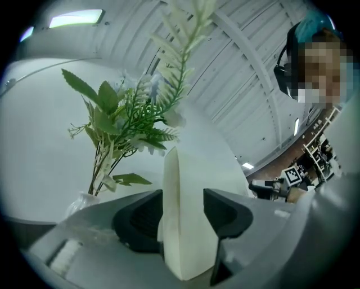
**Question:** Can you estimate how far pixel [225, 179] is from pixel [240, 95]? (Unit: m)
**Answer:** 1.775

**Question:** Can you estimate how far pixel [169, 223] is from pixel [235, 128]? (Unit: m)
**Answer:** 2.362

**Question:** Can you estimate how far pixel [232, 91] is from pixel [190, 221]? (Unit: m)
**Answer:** 1.895

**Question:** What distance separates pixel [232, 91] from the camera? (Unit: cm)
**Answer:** 129.1

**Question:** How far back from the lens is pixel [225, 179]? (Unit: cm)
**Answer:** 41.5

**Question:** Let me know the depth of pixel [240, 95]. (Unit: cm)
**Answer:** 133.9

